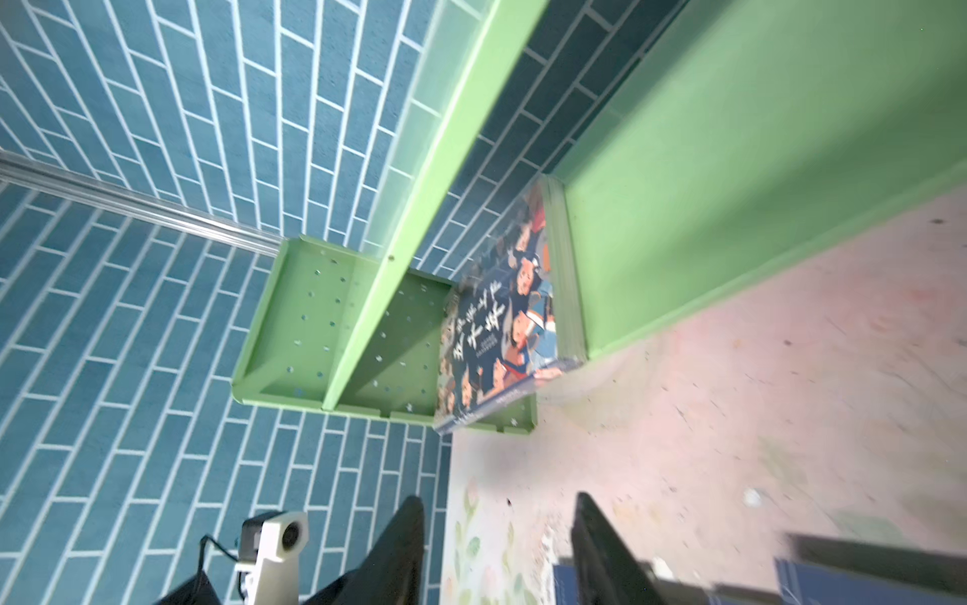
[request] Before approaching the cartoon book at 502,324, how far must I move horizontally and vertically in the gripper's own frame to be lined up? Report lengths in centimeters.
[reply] right 1.4; down 5.8
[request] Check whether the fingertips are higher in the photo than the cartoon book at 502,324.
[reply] no
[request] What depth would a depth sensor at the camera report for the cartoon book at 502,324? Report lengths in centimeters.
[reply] 30.8
